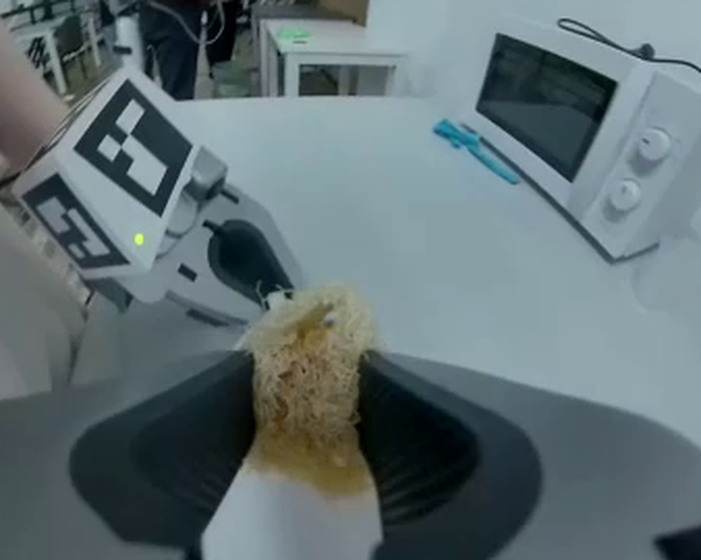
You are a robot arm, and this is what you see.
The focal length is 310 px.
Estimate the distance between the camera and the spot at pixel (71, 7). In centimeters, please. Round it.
211

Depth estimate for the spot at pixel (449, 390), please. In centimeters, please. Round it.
8

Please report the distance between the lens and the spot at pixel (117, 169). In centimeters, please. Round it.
10

